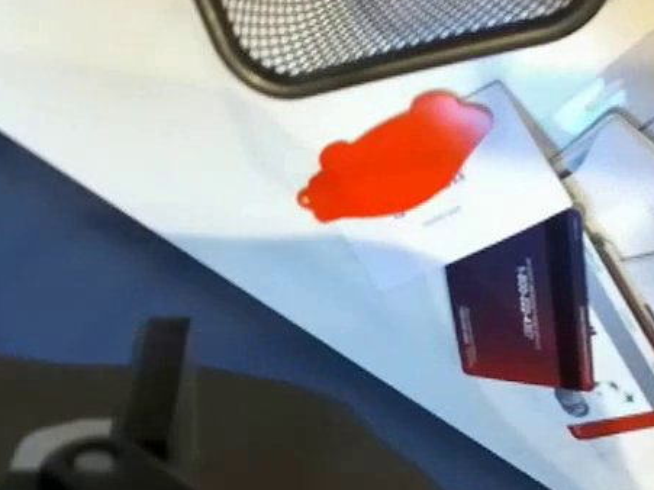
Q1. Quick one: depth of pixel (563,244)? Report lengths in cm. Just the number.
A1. 39.7

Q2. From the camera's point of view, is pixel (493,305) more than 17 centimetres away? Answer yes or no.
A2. yes

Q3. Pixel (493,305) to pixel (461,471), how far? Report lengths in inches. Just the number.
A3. 3.4

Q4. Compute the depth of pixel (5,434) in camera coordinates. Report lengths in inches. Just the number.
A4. 11.7

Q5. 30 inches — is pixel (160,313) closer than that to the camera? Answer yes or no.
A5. yes

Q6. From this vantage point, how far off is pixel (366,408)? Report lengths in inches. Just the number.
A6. 18.2

